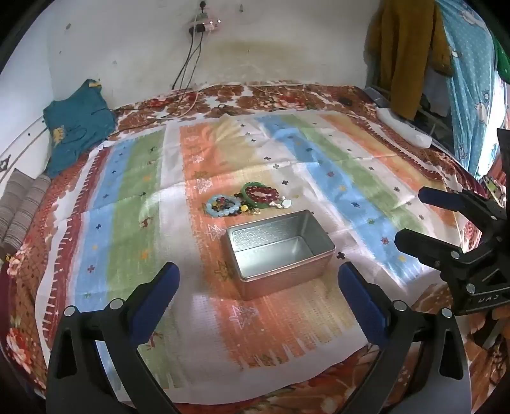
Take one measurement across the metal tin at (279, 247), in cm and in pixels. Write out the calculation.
True span ≈ 11.1 cm
Endpoints: (272, 217), (290, 286)
Span in the image = √((290 - 272)² + (286 - 217)²) = 71 px
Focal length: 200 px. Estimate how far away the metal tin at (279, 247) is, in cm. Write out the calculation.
Distance from the camera = focal length · true span / span in the image = 200 · 11.1 / 71 = 31.3 cm
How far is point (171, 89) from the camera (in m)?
0.864
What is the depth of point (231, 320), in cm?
24.1
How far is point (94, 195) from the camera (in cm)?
40.4
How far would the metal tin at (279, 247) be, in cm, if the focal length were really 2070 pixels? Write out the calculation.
Distance from the camera = focal length · true span / span in the image = 2070 · 11.1 / 71 = 323.6 cm
